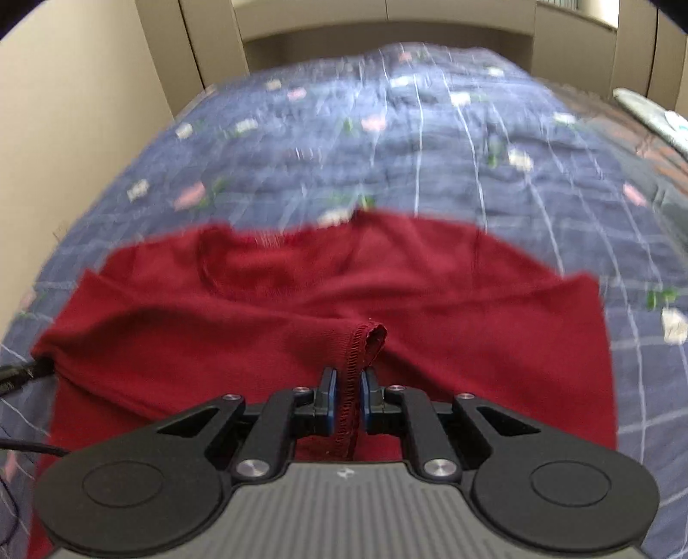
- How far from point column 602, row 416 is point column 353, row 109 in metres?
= 0.580
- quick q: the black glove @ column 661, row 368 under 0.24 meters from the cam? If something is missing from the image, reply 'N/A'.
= N/A
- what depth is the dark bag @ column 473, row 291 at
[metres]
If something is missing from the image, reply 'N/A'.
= N/A
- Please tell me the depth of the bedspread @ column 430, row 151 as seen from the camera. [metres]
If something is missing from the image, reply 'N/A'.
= 0.358
